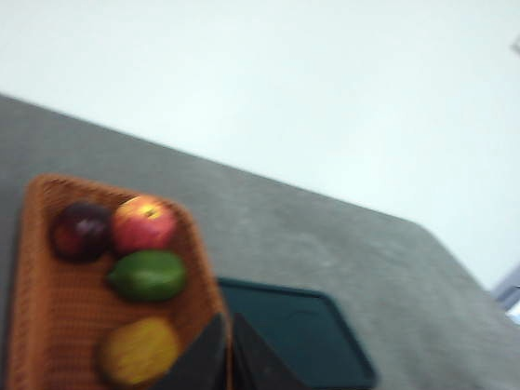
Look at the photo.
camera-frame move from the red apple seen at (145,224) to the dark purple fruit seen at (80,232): 0.060 metres to the left, 0.008 metres down and 0.033 metres back
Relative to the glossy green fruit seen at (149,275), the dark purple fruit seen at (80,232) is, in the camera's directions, 0.070 metres to the left, 0.045 metres up and 0.001 metres back.
